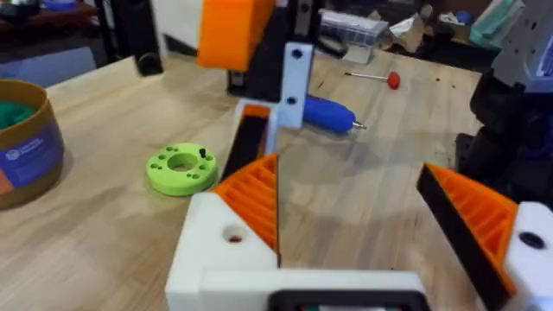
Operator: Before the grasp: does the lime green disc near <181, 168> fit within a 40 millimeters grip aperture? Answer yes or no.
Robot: No.
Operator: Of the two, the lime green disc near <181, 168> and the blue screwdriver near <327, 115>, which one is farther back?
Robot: I think the blue screwdriver.
